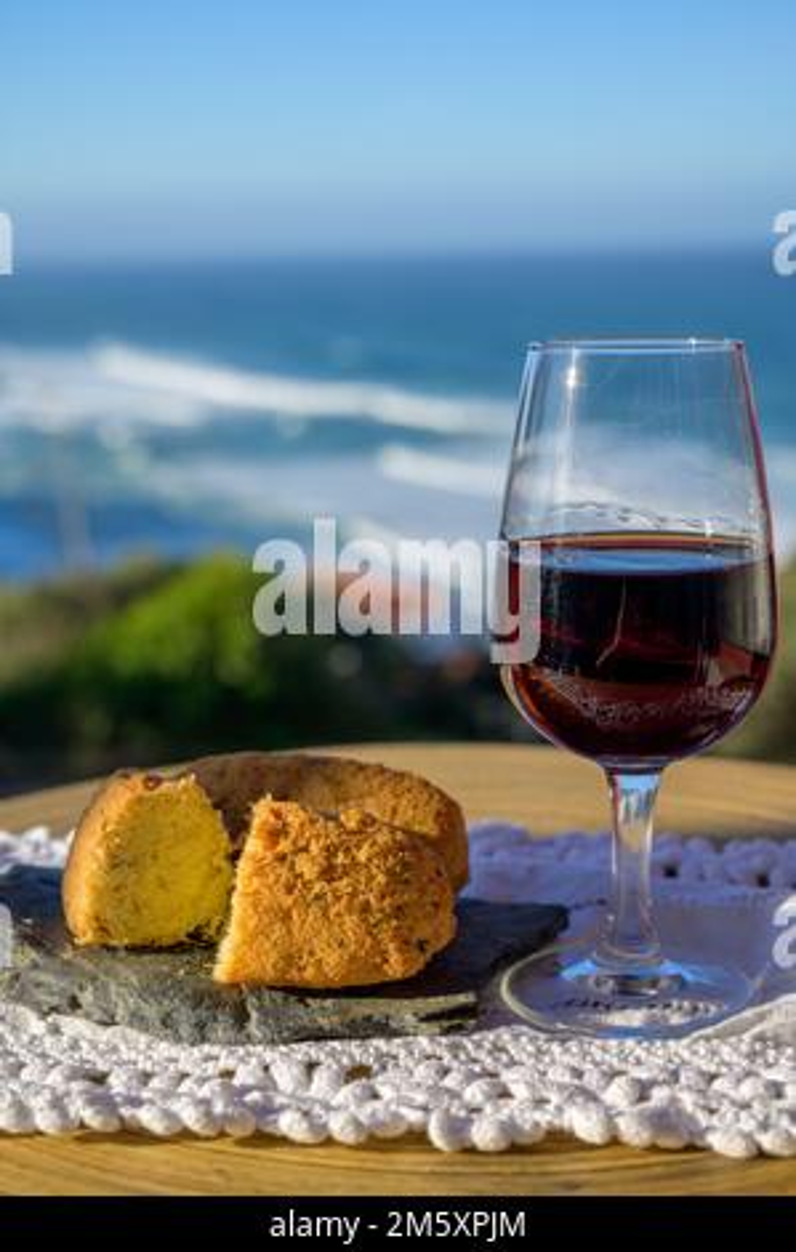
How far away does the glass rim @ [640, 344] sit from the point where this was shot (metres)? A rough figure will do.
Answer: 0.63 metres, roughly.
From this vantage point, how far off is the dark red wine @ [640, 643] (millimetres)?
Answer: Estimated at 624 millimetres.
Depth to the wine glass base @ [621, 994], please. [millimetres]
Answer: 638 millimetres or so.
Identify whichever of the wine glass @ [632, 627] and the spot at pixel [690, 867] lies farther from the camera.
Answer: The spot at pixel [690, 867] is further.
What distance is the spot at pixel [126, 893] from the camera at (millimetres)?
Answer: About 638 millimetres.
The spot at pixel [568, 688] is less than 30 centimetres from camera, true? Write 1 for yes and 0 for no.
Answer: 0
